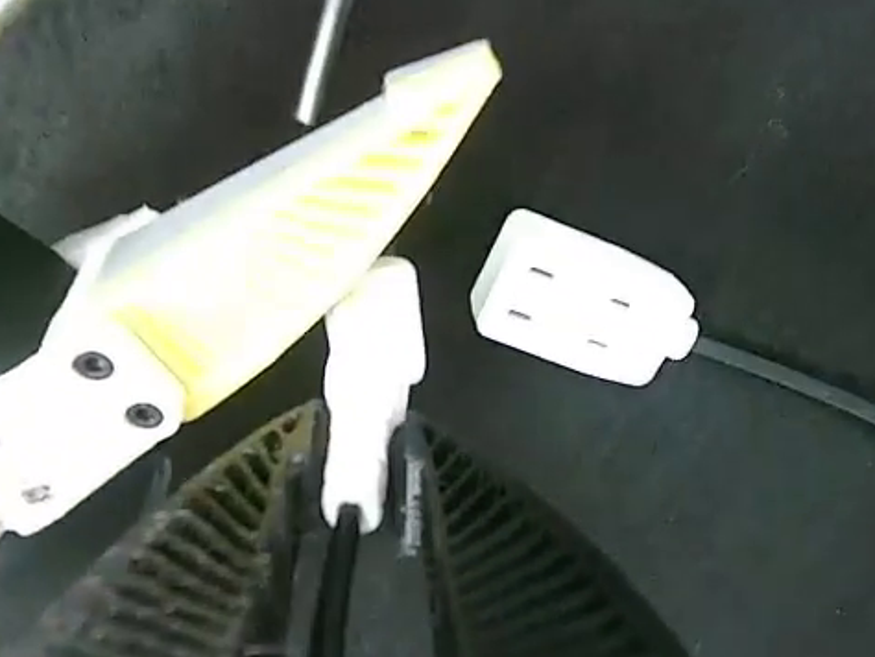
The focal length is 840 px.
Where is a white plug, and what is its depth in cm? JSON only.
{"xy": [377, 333], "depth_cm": 12.9}
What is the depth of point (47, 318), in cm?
14.3
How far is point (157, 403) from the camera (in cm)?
14.0
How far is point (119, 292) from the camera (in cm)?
13.3
